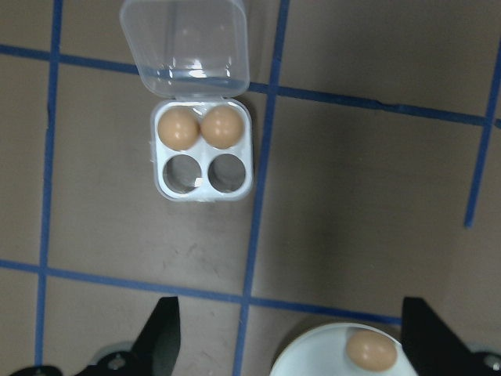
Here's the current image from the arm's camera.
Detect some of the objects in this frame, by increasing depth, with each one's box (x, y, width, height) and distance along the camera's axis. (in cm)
- brown egg: [200, 105, 43, 44], 34.2 cm
- brown egg: [157, 107, 43, 43], 34.3 cm
- clear plastic egg container: [151, 99, 102, 102], 37.8 cm
- brown egg: [346, 330, 51, 42], 39.1 cm
- white plate: [270, 323, 147, 53], 42.6 cm

